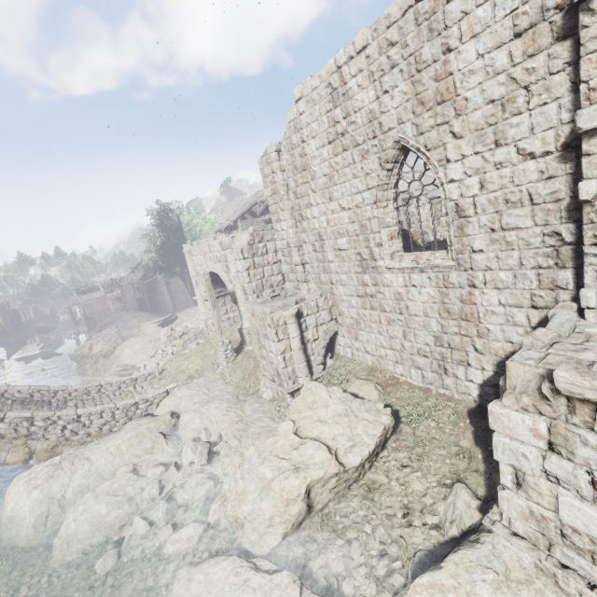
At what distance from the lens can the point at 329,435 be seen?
22.8ft

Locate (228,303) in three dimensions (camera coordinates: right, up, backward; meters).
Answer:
(-4.97, -0.36, -21.06)

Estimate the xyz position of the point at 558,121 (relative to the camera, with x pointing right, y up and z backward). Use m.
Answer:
(4.46, 3.04, -5.13)

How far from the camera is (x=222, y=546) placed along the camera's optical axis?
7035 millimetres

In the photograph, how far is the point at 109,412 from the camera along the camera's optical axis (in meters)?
13.1

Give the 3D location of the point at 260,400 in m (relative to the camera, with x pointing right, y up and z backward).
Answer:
(-1.51, -4.09, -11.96)

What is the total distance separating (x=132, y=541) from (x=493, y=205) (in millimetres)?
12400

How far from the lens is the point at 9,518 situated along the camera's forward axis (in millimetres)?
10133

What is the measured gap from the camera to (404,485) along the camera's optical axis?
6.78 m

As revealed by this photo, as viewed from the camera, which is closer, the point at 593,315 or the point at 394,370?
the point at 593,315

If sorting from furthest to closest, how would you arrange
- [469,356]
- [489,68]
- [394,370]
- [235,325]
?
[235,325] > [394,370] > [469,356] > [489,68]

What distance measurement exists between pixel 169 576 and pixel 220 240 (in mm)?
13575

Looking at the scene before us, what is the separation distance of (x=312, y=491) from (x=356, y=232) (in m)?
7.15

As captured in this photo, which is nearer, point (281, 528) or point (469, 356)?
point (281, 528)

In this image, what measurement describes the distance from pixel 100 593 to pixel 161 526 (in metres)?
1.68

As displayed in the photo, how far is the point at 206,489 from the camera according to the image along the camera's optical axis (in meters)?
8.83

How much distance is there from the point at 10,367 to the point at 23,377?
5.01 meters

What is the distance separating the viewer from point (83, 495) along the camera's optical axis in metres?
10.5

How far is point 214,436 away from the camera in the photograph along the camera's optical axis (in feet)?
36.3

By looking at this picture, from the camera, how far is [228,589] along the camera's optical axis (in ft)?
19.6

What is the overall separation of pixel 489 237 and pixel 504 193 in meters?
0.92

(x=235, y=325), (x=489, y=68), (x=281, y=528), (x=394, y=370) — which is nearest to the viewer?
(x=489, y=68)

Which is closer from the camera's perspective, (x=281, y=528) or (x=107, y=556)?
(x=281, y=528)
